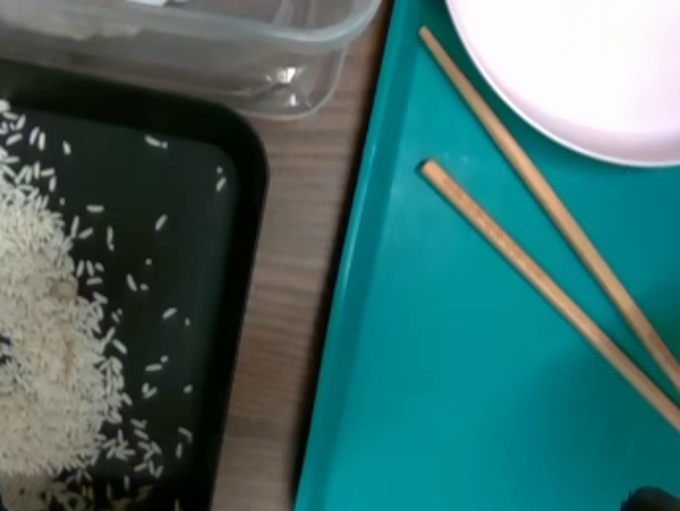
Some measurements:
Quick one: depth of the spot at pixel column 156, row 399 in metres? I'd estimate 0.268m.
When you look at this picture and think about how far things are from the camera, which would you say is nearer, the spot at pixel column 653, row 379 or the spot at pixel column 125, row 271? The spot at pixel column 125, row 271.
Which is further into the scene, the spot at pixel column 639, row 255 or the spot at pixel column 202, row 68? I'd go with the spot at pixel column 639, row 255.
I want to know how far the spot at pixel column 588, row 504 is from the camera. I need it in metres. About 0.302m from the camera.
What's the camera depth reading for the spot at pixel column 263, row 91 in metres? About 0.264m.
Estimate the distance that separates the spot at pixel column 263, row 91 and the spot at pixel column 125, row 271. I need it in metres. The distance is about 0.093m.
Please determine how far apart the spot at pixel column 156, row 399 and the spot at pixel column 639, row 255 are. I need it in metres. Just about 0.227m.
